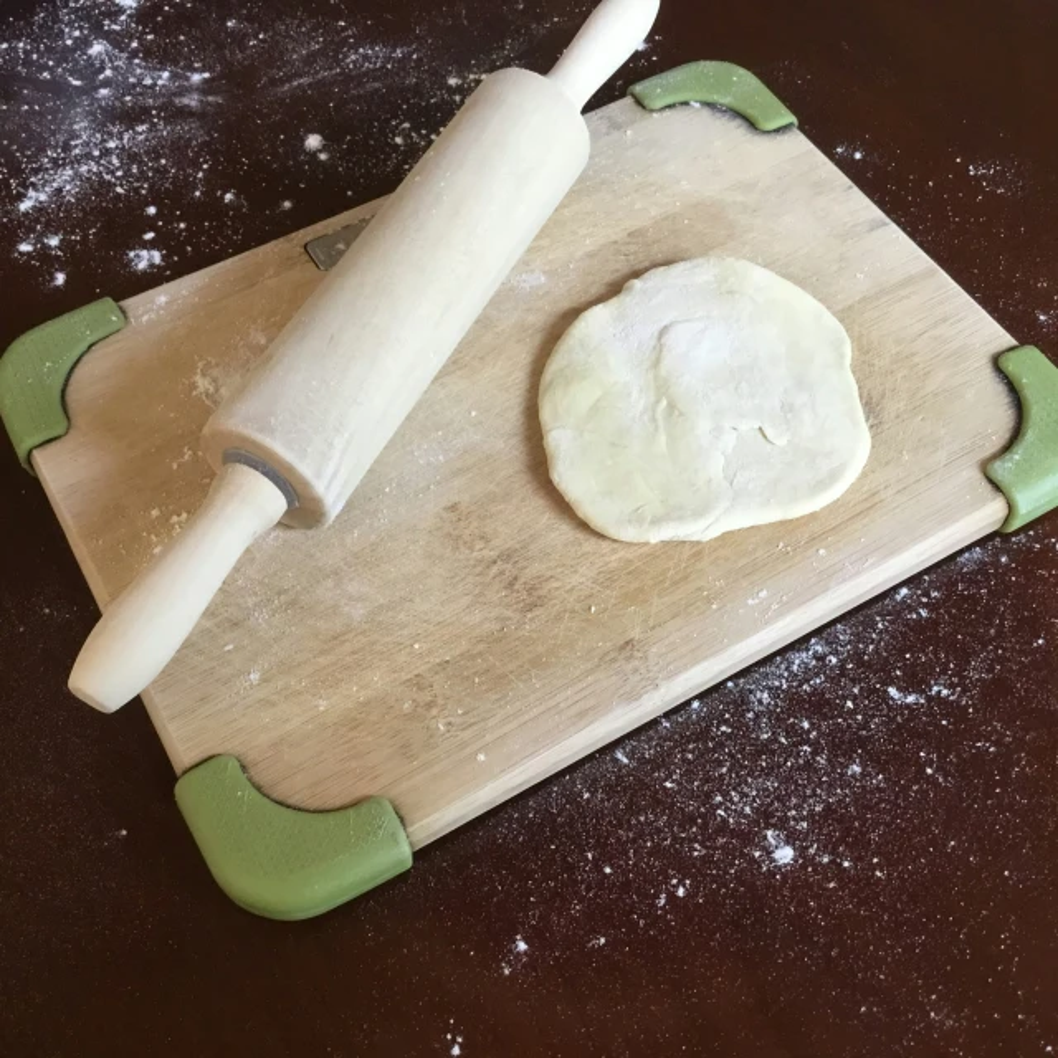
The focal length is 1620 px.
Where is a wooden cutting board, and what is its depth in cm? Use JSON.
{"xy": [476, 516], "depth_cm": 72.4}
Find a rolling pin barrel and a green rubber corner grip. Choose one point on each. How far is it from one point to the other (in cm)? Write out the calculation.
Rolling pin barrel: at (404, 295), depth ≈ 68.6 cm
Green rubber corner grip: at (288, 843), depth ≈ 65.5 cm
Offset in the image plane ≈ 23.1 cm
Depth offset = 68.6 - 65.5 = 3.1 cm
Total distance = sqrt(offset in the image plane^2 + depth offset^2) = sqrt(23.1^2 + 3.1^2) = 23.3 cm
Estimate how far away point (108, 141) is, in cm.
90.5
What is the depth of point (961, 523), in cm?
72.7
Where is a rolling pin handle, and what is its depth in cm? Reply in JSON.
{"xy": [176, 589], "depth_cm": 62.1}
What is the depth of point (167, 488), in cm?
72.9
